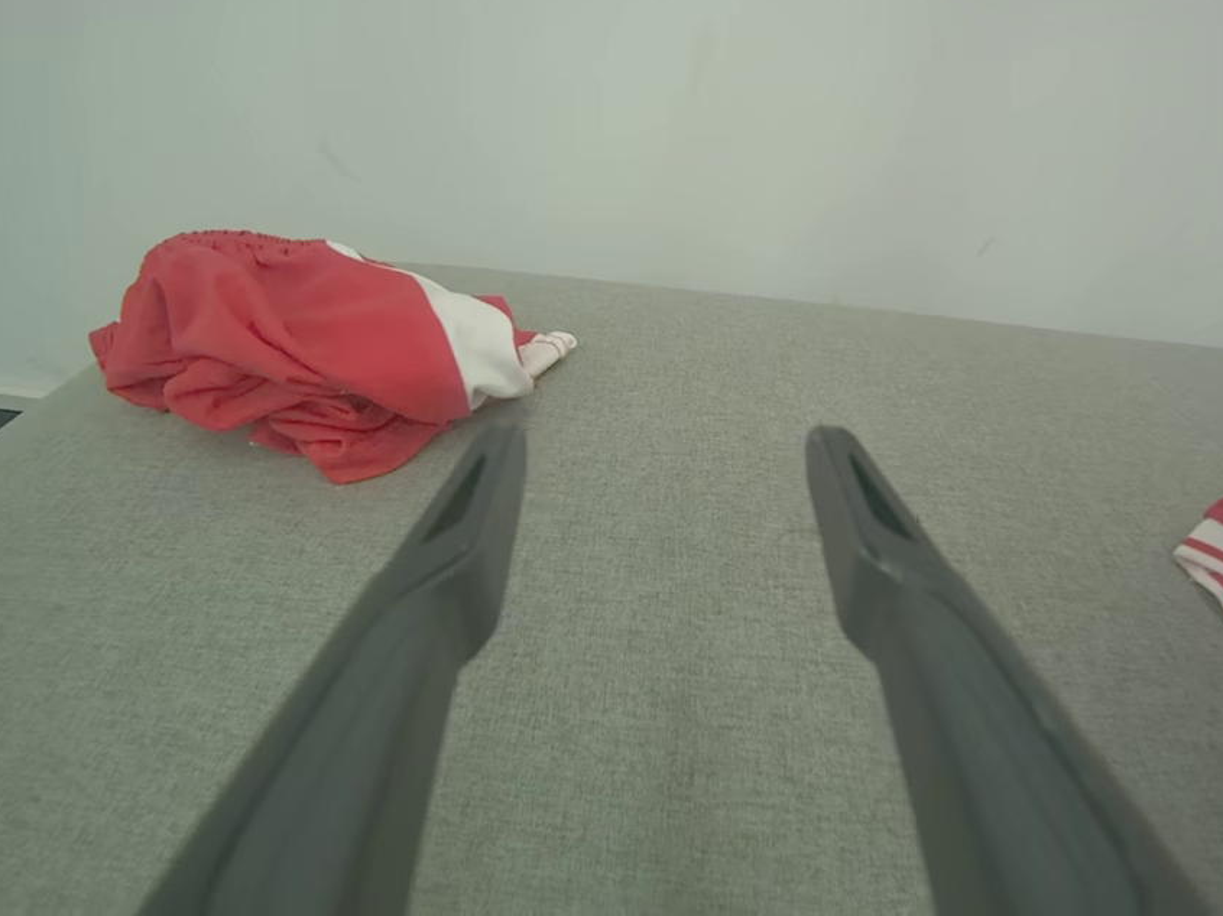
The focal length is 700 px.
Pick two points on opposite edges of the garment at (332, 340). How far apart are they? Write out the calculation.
Real size ≈ 8.8 cm
Edges: (294, 452), (361, 255)
Size in the image = sqrt((361 - 294)^2 + (452 - 255)^2) = 208 px
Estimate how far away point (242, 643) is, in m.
0.222
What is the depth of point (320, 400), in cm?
26.9
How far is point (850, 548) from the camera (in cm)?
8.9
